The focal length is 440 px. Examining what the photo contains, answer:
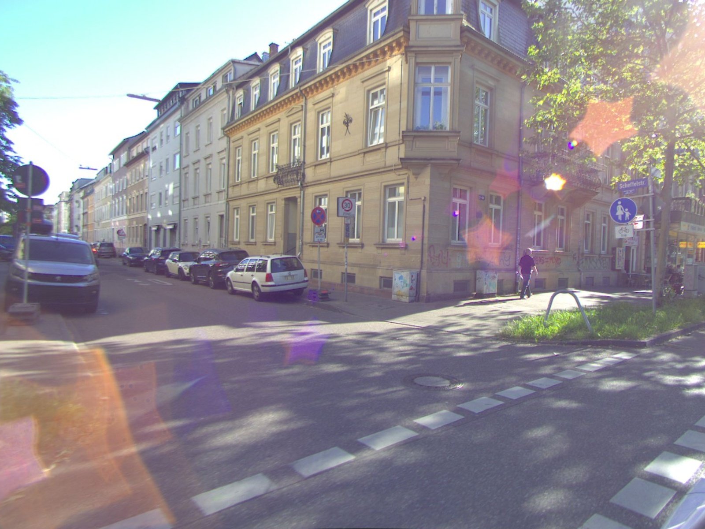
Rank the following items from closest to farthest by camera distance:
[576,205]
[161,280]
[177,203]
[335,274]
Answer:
1. [335,274]
2. [576,205]
3. [161,280]
4. [177,203]

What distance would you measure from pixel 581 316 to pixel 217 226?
24323mm

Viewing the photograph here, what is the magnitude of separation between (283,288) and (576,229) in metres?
13.7

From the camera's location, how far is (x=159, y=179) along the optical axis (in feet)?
137

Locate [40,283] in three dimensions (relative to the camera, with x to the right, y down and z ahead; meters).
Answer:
(-6.79, 0.39, 9.74)

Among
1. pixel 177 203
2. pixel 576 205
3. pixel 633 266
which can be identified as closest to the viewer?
pixel 576 205

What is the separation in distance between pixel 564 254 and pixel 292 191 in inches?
493

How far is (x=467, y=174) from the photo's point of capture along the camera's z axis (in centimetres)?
1474

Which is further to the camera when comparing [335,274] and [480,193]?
[335,274]

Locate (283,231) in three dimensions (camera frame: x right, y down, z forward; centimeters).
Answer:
(-333, -156, 2136)

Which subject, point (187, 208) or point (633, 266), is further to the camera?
point (187, 208)

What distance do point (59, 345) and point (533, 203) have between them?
15978 mm

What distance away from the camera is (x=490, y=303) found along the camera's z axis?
13273mm

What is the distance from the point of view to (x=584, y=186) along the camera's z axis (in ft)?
58.1

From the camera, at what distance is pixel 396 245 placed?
1479 centimetres

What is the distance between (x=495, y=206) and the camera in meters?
16.1

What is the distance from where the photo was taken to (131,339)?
766 centimetres

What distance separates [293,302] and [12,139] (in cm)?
2122

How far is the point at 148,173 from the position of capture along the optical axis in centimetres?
4521

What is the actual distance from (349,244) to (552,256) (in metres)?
8.72

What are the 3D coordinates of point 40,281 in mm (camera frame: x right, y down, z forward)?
(-6793, 353, 9736)

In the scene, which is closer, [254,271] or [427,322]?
[427,322]

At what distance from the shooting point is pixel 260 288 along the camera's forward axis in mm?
14511
